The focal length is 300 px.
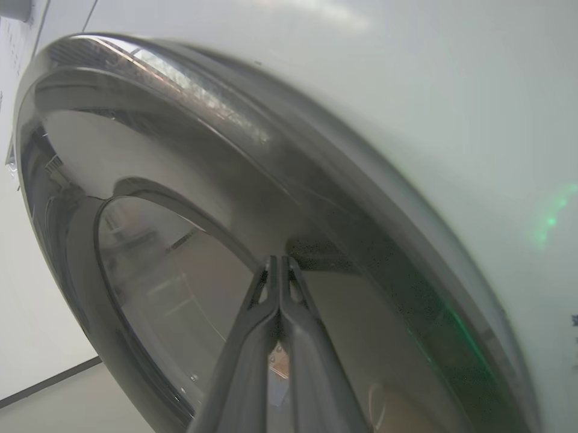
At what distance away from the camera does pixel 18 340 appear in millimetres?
1326

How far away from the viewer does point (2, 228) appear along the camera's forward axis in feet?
4.026

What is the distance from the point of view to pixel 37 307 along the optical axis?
1.317 meters

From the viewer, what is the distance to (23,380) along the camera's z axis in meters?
1.363

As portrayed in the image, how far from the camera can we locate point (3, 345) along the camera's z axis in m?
1.316

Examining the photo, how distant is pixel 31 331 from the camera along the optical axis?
132.9 cm

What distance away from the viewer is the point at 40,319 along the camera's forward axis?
1.327m

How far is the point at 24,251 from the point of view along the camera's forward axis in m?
1.261

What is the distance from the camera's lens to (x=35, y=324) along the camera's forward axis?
132.7cm
